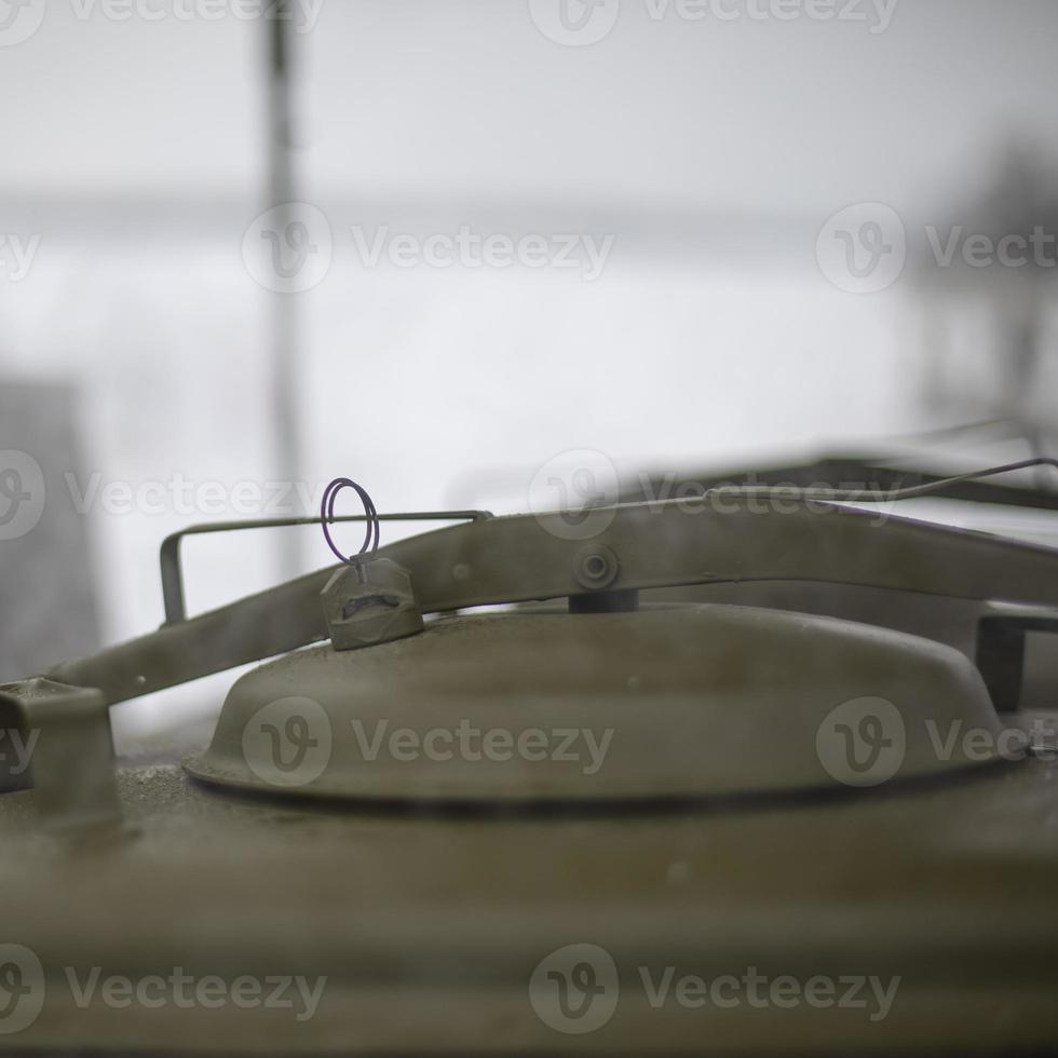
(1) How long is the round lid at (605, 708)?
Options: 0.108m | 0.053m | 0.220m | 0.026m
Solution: 0.220m
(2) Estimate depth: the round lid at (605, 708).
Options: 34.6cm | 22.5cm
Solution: 34.6cm
